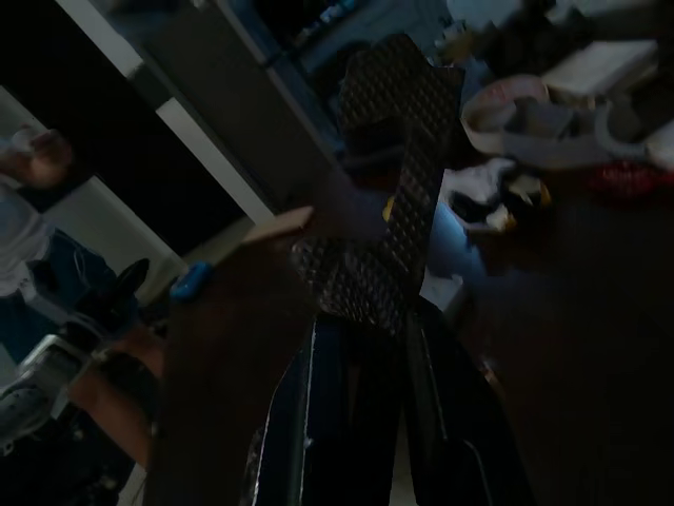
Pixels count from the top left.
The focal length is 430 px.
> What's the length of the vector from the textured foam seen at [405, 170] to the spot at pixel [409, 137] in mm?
about 9 mm
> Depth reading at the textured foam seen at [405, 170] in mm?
about 105 mm
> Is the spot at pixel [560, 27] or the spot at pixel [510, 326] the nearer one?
the spot at pixel [510, 326]
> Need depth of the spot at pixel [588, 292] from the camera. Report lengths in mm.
about 253 mm
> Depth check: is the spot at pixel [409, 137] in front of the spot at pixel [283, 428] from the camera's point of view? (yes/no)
no
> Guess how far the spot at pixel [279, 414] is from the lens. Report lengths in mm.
about 73 mm
